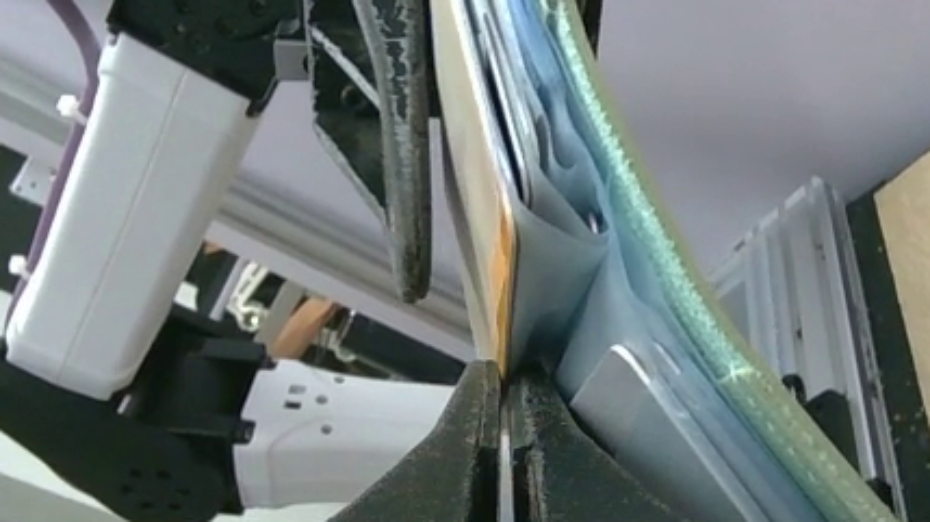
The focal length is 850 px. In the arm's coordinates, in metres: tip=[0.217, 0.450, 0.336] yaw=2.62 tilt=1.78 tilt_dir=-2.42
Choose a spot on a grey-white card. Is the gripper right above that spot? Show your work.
Grey-white card: at (664, 425)
Where the gripper would land: below the image
Gap right in the image ~ 0.026 m
Gap up in the image ~ -0.038 m (measured parallel to the ground, though from here the point appears above the landing spot)
Image right, in the arm's axes = (cos(yaw), sin(yaw)) = (cos(2.62), sin(2.62)) = (-0.867, 0.498)
Image up, in the arm's axes = (-sin(yaw), cos(yaw)) = (-0.498, -0.867)
Move = gap right * image right + gap up * image up = 0.026 * (-0.867, 0.498) + (-0.038) * (-0.498, -0.867) = (-0.004, 0.046) m
New position = tip + move = (0.217, 0.450) + (-0.004, 0.046) = (0.213, 0.496) m
Length of the move = sqrt((-0.004)**2 + 0.046**2) = 0.046 m
Lined up (within 0.02 m)? 0.046 >= 0.02, so no
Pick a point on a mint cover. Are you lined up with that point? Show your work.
Mint cover: at (716, 347)
Where the gripper would land: below the image
Gap right in the image ~ 0.039 m
Gap up in the image ~ -0.038 m (measured parallel to the ground, though from here the point appears above the landing spot)
Image right, in the arm's axes = (cos(yaw), sin(yaw)) = (cos(2.62), sin(2.62)) = (-0.867, 0.498)
Image up, in the arm's axes = (-sin(yaw), cos(yaw)) = (-0.498, -0.867)
Move = gap right * image right + gap up * image up = 0.039 * (-0.867, 0.498) + (-0.038) * (-0.498, -0.867) = (-0.015, 0.052) m
New position = tip + move = (0.217, 0.450) + (-0.015, 0.052) = (0.202, 0.502) m
Length of the move = sqrt((-0.015)**2 + 0.052**2) = 0.054 m
Lined up (within 0.02 m)? 0.054 >= 0.02, so no
